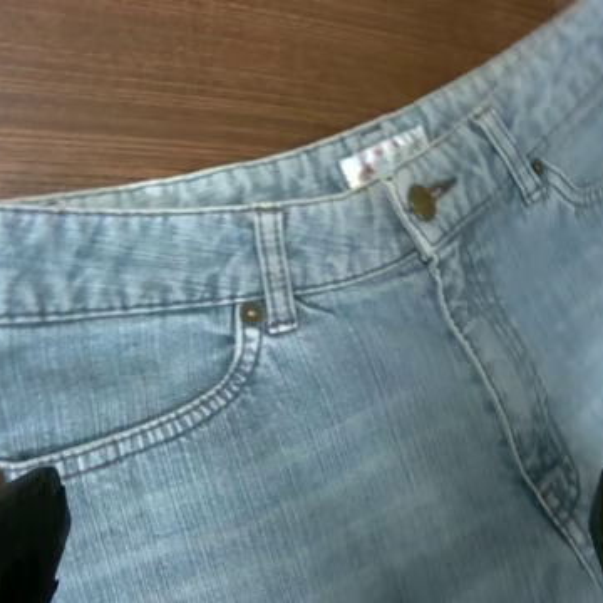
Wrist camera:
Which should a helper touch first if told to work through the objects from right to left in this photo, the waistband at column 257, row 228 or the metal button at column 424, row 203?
the metal button

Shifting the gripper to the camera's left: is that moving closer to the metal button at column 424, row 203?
no

